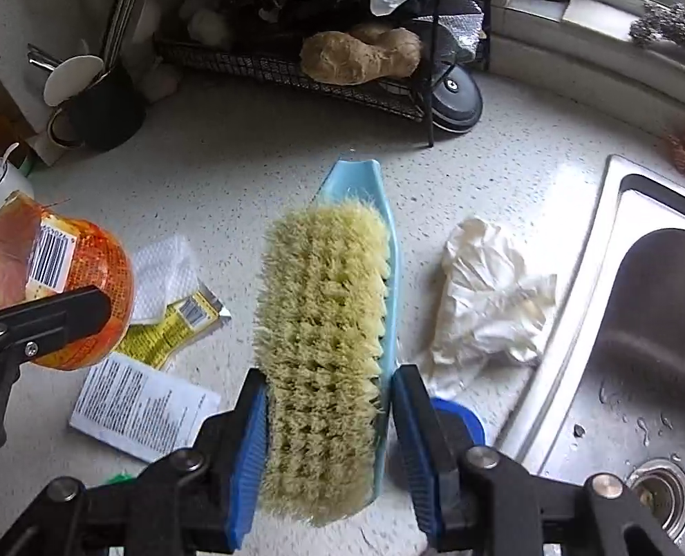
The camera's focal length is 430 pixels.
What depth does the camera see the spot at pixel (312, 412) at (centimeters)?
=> 9.5 centimeters.
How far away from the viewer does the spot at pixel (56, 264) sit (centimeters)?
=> 11.8 centimeters.
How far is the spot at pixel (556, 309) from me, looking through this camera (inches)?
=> 9.6 inches.
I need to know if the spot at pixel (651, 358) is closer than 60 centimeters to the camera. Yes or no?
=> Yes.
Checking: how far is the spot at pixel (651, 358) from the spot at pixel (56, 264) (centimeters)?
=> 52.0 centimeters.
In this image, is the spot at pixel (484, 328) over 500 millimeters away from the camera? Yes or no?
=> No.
